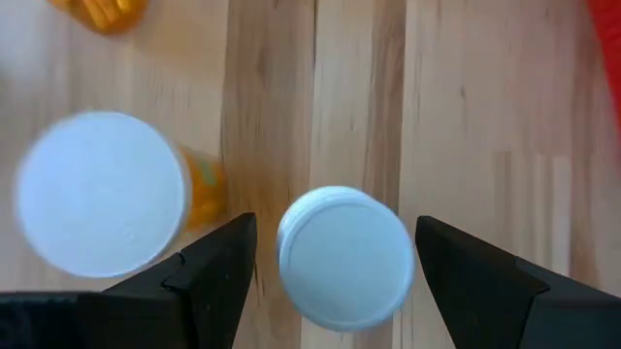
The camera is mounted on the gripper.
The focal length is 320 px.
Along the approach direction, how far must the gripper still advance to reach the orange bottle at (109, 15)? 6.1 centimeters
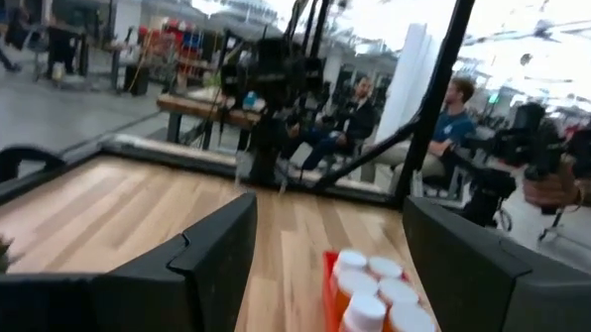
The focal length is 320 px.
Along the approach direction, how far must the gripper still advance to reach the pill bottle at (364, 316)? 14.2 centimeters
